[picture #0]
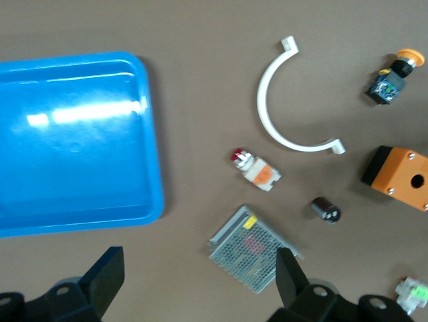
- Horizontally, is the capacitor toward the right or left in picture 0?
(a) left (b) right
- (b)
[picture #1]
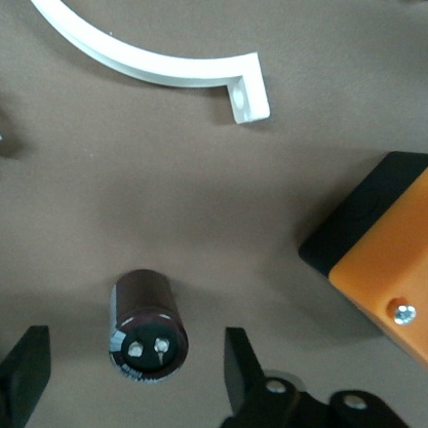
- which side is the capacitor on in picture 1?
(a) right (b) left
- (b)
